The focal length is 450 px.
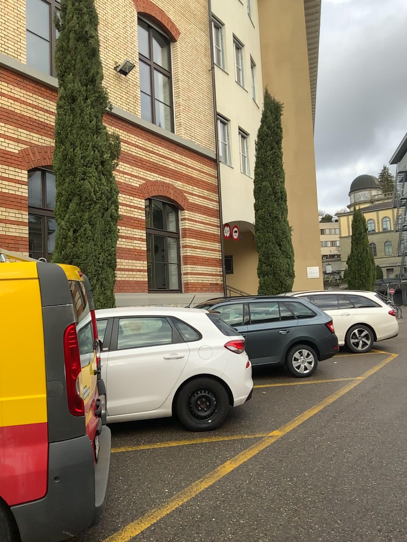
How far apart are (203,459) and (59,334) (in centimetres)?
238

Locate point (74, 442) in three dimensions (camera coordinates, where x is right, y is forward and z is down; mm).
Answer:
(-740, 2600, 1024)

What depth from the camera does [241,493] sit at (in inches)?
140

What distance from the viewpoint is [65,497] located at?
2.55 meters

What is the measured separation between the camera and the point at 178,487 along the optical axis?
3.69m

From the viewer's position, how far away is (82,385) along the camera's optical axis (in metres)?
2.78

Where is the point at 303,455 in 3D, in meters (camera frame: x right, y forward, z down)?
(0.95, 4.26, 1.80)

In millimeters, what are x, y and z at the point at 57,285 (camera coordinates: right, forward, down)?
(-857, 2660, 122)

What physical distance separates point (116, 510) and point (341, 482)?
5.91 ft

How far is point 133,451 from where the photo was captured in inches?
184

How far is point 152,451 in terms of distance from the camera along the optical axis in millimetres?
4645

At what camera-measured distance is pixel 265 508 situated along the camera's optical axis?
3316mm

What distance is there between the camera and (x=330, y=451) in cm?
432

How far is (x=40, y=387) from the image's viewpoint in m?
2.56
